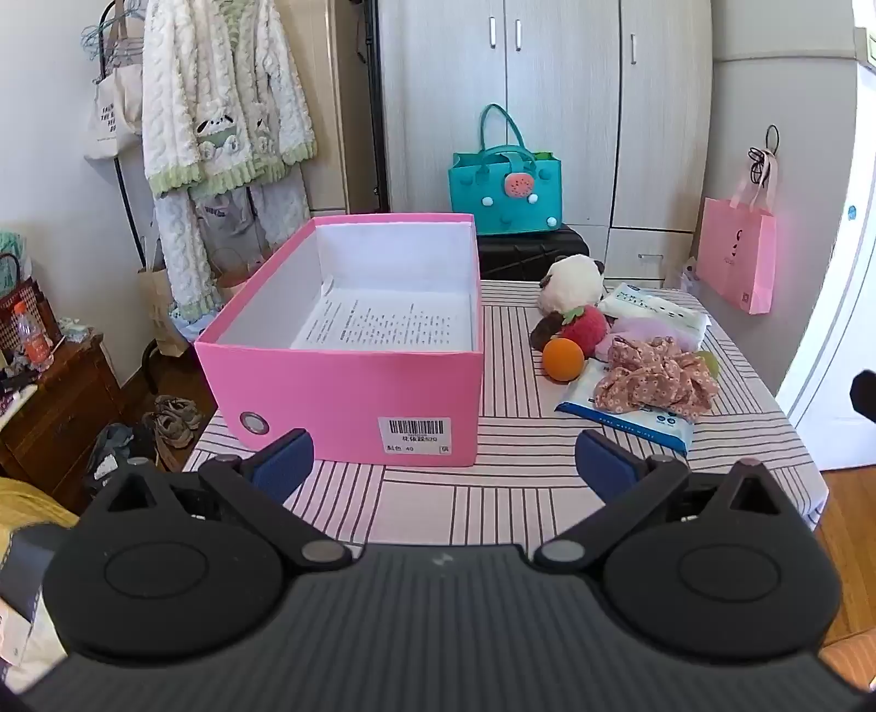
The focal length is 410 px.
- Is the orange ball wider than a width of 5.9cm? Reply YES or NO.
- NO
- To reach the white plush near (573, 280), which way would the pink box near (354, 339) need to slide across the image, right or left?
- Right
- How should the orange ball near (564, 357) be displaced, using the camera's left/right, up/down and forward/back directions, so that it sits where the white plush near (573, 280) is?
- Right: 3.5cm / up: 8.3cm / forward: 7.3cm
